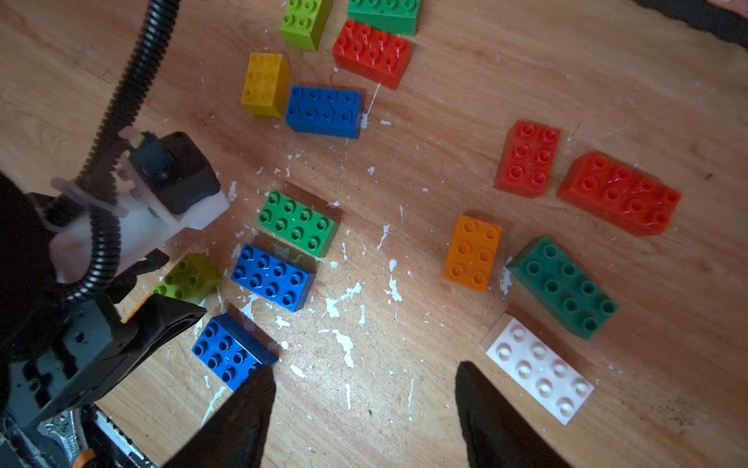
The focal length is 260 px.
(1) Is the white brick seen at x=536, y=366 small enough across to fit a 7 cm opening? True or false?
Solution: true
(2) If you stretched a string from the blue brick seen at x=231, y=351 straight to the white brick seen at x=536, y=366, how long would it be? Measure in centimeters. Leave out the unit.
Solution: 23.3
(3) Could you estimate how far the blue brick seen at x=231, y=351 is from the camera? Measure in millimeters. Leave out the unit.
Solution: 218
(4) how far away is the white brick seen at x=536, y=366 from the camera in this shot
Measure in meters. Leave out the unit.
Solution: 0.181
